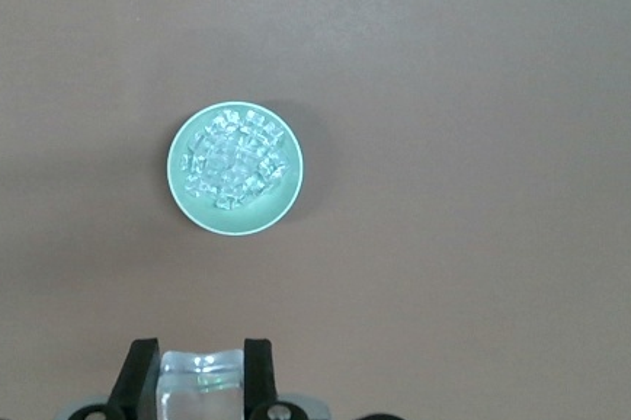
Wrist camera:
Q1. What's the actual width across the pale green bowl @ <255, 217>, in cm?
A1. 13.5 centimetres.

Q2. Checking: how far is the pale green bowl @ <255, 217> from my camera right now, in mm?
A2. 583 millimetres.

